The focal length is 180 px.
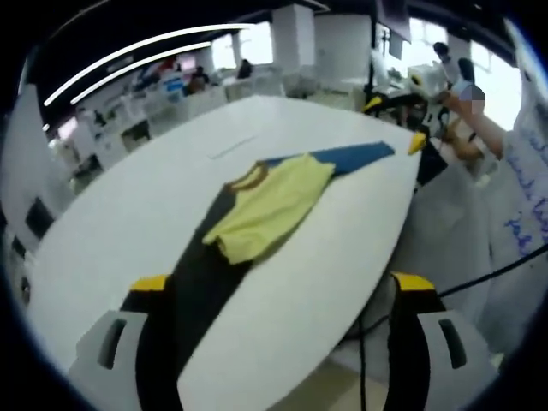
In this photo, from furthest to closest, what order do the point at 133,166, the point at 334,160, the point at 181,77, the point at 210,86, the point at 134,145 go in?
1. the point at 181,77
2. the point at 210,86
3. the point at 134,145
4. the point at 133,166
5. the point at 334,160

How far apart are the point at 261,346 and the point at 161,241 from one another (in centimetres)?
29.8

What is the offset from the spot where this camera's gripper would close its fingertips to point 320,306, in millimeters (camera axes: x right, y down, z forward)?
(63, 107, 112)

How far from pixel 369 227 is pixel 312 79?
142.41 inches

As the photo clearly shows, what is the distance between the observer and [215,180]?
47.6cm

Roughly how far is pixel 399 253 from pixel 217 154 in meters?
0.59

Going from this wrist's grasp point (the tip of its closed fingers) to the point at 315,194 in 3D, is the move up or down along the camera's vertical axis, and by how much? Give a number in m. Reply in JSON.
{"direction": "up", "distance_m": 0.064}

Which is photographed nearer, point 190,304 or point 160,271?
point 190,304

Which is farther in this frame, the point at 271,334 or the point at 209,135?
the point at 209,135

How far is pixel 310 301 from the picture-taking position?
0.24 m

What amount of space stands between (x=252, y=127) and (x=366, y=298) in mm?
728

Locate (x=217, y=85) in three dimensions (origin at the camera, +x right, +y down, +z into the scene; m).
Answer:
(-0.928, -1.689, 2.152)

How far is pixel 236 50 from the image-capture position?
157.03 inches

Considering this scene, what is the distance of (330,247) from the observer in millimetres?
309

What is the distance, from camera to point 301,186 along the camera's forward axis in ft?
1.38

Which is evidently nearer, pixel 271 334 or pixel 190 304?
pixel 271 334

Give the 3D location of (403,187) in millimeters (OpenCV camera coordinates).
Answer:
(331, -37, 409)

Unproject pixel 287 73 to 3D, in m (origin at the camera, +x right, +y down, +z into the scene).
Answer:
(0.124, -2.406, 2.822)

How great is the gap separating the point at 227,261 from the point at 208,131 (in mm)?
669

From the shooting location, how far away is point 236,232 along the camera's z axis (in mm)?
339

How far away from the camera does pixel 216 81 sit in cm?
217.1

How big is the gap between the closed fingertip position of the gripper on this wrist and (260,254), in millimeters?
175

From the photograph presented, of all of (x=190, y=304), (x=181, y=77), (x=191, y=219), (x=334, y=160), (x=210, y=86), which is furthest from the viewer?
(x=181, y=77)

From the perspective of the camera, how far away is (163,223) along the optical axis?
370 millimetres

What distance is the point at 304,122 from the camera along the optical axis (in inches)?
28.83

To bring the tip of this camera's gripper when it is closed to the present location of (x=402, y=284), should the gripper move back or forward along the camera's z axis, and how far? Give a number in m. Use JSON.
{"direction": "back", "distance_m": 0.044}

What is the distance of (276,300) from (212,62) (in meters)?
6.42
